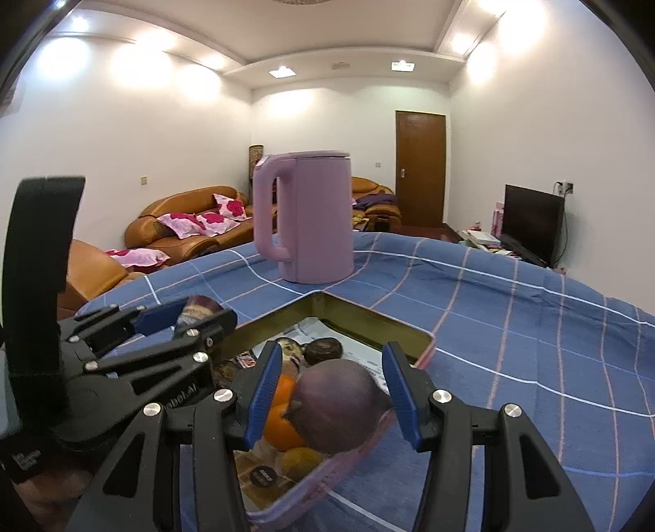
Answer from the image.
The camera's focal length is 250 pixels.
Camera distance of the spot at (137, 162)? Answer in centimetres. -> 187.3 centimetres
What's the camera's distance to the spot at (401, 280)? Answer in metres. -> 0.401 metres
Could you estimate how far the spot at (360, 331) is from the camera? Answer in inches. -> 10.5 inches
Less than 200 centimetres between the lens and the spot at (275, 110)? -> no
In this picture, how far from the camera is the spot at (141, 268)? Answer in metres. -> 1.121 metres
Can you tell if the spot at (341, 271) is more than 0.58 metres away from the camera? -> no
